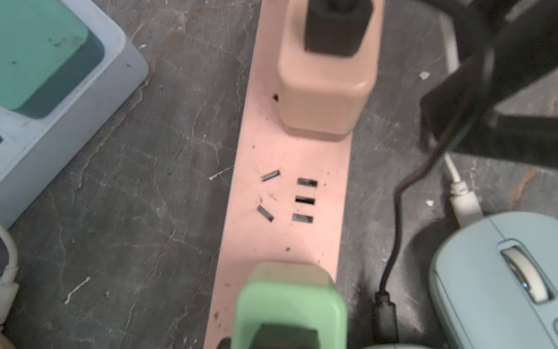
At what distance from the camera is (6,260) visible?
155 mm

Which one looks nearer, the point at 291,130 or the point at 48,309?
the point at 291,130

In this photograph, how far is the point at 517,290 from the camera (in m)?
0.107

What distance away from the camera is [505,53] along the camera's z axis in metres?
0.062

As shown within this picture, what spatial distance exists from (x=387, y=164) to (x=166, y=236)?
108mm

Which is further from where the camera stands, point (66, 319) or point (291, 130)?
point (66, 319)

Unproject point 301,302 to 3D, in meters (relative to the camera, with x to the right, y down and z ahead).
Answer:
(0.005, 0.027, 0.071)

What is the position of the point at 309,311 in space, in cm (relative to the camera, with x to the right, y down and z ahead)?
(0.7, 2.8, 7.1)

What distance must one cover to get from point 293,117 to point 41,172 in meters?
0.122

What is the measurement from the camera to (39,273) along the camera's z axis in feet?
0.501

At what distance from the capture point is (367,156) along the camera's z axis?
150 mm

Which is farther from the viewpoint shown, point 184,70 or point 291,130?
point 184,70

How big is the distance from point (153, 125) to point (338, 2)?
118mm

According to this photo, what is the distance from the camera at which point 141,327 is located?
14.6 centimetres

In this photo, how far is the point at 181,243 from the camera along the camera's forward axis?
15.0 cm

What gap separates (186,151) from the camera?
15.7 centimetres

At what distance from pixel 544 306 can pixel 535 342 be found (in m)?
0.011
